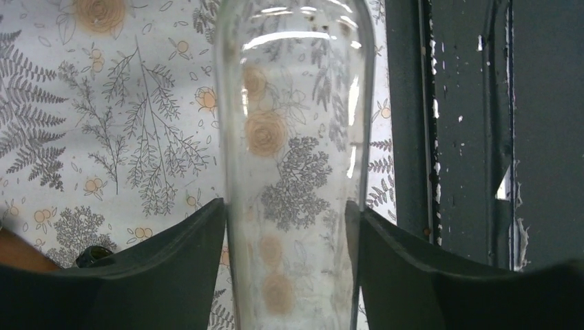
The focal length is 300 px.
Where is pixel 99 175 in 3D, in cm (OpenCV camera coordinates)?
(-17.5, 0.7, 26.4)

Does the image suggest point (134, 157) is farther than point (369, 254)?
Yes

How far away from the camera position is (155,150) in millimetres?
259

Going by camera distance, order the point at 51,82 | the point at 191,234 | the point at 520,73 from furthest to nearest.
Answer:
the point at 51,82 → the point at 520,73 → the point at 191,234

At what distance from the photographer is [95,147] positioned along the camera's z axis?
26.1 cm

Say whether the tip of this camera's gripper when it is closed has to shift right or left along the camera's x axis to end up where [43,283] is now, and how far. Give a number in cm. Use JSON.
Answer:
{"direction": "left", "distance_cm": 3.4}

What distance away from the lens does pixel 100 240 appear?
272mm

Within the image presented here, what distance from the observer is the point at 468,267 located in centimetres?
6.9

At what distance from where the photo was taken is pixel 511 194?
0.812 ft

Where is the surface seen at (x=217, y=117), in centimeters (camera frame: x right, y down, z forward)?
(-6.4, -4.3, 25.2)

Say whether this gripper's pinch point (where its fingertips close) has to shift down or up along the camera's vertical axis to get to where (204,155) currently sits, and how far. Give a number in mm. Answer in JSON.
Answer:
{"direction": "up", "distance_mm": 29}

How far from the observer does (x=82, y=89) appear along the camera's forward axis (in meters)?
0.255

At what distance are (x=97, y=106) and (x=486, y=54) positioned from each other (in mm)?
329

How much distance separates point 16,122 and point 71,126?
0.051 metres

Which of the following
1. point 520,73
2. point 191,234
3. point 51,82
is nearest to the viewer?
point 191,234

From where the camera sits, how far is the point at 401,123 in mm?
247

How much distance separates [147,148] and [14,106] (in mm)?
125

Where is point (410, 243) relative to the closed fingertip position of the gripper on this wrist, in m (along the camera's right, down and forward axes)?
(0.038, 0.004, -0.058)

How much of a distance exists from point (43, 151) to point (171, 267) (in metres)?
0.271

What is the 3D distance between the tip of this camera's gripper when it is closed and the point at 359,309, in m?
0.171

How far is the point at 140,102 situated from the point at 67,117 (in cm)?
6.9

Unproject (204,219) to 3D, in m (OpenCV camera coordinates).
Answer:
(-0.033, 0.019, 0.111)

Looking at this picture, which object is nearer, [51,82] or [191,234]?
[191,234]

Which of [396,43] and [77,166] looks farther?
[77,166]

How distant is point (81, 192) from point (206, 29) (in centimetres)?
18.4

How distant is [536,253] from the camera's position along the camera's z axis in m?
0.250

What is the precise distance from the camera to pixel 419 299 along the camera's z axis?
0.229 feet
